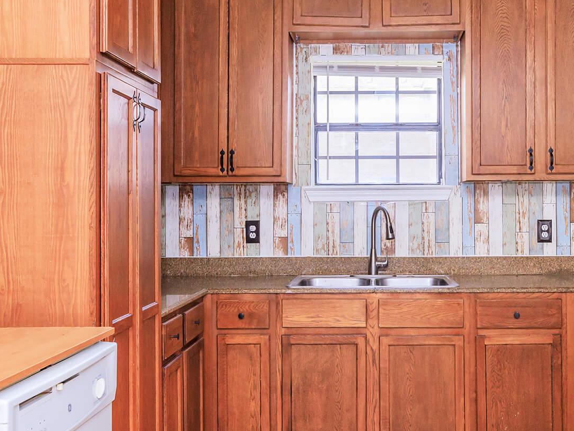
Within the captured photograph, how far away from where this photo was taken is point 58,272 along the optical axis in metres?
2.07

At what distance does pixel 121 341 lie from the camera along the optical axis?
2277 millimetres

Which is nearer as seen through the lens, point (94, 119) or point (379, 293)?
point (94, 119)

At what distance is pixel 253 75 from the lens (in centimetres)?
346

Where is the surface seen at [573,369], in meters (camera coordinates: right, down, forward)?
(1.32, 0.72, 2.94)

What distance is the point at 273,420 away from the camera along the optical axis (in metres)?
3.22

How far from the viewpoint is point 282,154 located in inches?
136

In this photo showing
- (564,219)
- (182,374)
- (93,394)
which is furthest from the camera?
(564,219)

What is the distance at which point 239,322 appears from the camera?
10.7ft

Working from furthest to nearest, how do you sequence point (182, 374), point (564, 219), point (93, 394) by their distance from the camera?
point (564, 219) → point (182, 374) → point (93, 394)

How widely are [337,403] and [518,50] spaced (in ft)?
6.35

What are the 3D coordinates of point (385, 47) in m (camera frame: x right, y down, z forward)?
(0.55, -0.93, 3.68)

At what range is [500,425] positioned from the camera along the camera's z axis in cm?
303

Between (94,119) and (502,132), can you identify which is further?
(502,132)

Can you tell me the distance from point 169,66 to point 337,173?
3.33 ft

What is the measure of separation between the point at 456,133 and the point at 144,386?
2099mm

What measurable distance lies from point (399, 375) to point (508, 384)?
516 mm

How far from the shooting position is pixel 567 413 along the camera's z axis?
2948 mm

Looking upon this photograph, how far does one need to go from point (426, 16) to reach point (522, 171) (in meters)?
0.91

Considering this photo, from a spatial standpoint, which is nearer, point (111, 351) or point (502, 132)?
point (111, 351)

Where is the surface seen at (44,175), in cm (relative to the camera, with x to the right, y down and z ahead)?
(-67, -11, 208)

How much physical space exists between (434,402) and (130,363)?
1.46m

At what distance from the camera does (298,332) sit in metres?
3.20
